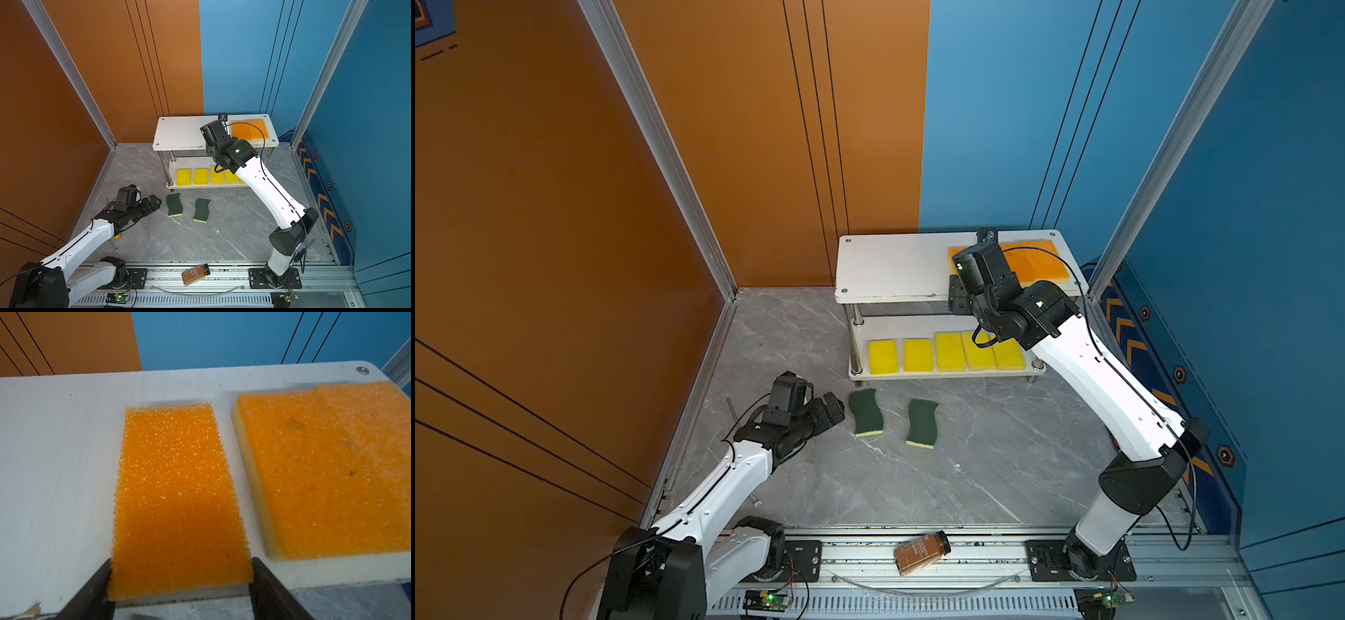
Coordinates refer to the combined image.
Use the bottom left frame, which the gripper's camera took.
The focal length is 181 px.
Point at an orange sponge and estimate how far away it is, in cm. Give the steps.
Position in the image: (176, 497)
Edges: (115, 505), (234, 489)
Span in the image = sqrt((234 - 115)**2 + (505 - 489)**2) = 120 px
Actual span ~ 6.6 cm
Depth = focal length * actual span / span in the image = 181 * 6.6 / 120 = 10.0 cm
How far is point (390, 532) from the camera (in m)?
0.09
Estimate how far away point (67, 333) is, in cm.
35.2
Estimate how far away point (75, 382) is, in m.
0.19
